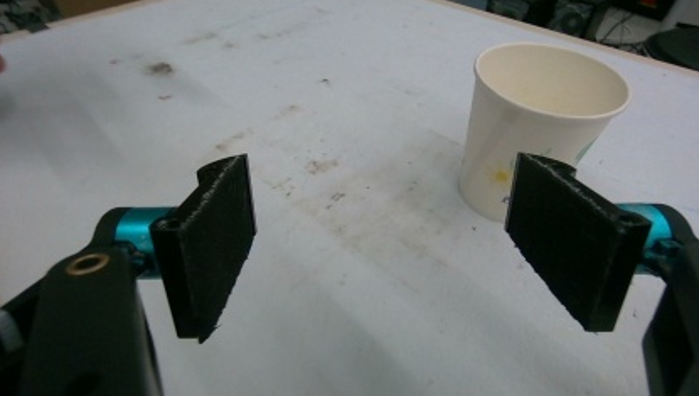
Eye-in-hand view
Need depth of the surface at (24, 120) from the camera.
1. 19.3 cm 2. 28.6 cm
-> 2
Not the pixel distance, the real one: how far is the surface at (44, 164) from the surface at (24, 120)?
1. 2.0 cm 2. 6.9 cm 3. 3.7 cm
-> 2
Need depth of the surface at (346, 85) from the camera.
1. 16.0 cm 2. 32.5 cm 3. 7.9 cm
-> 2
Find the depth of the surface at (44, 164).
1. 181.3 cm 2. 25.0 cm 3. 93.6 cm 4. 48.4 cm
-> 2
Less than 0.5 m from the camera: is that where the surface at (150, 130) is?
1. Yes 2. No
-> 1
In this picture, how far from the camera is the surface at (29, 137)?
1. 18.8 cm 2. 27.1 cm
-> 2
